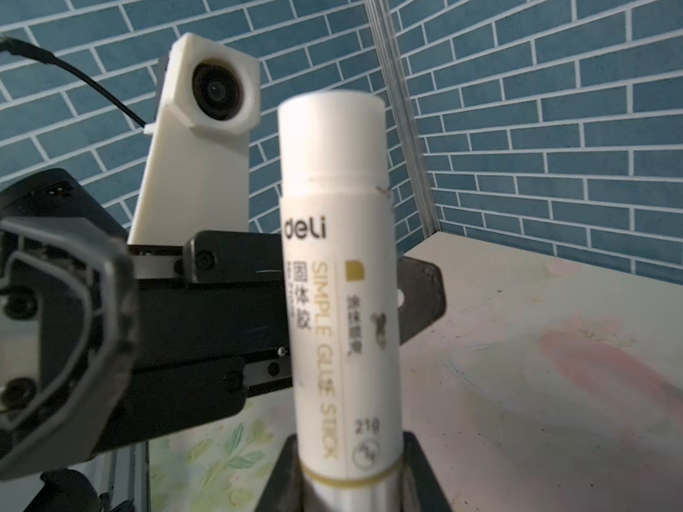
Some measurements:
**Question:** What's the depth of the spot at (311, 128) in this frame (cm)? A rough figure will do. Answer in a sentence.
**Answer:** The spot at (311, 128) sits 7 cm from the camera.

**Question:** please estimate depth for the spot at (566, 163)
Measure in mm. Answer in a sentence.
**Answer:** The spot at (566, 163) appears at a camera distance of 560 mm.

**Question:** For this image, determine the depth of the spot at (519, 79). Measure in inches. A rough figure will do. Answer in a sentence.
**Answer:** The camera sees the spot at (519, 79) at a depth of 22 in.

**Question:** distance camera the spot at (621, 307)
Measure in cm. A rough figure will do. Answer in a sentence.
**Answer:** Relative to the camera, the spot at (621, 307) sits at a depth of 48 cm.

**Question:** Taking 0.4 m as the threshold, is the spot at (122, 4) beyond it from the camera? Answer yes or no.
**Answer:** yes

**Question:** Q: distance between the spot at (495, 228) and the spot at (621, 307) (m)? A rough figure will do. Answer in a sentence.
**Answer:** distance from the spot at (495, 228) to the spot at (621, 307) is roughly 0.30 m

